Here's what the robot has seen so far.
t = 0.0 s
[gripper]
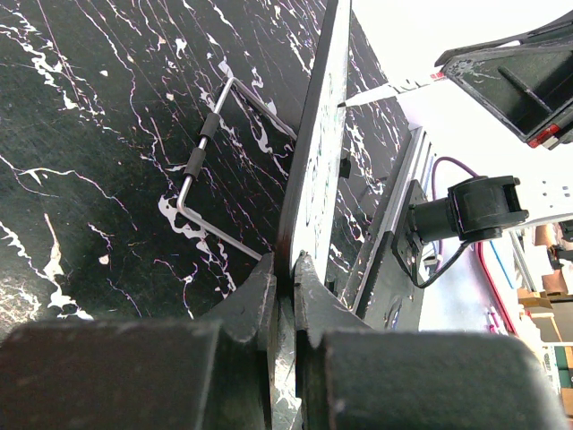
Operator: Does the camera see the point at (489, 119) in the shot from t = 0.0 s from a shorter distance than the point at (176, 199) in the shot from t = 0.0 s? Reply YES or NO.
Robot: NO
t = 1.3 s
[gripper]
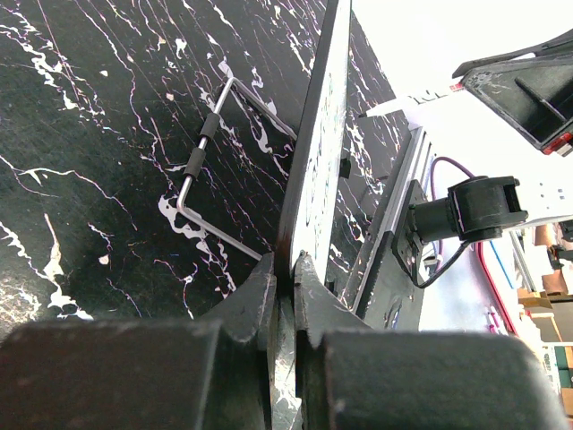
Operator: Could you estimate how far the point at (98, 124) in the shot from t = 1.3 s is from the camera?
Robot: Looks like 22.0 cm.
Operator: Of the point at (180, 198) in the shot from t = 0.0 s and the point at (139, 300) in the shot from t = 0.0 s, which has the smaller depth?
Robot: The point at (139, 300) in the shot from t = 0.0 s sits closer.
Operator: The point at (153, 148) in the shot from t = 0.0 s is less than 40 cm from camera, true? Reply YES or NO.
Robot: YES
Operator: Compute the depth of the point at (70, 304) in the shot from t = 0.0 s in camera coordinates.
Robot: The camera is 18.4 cm from the point at (70, 304) in the shot from t = 0.0 s.
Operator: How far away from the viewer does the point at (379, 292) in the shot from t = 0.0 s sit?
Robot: It's about 43.9 cm away.
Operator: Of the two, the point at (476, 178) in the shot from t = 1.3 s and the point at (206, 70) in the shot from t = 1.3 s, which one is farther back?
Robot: The point at (476, 178) in the shot from t = 1.3 s is more distant.
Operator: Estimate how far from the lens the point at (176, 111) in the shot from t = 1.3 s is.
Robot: About 27.0 cm from the camera.
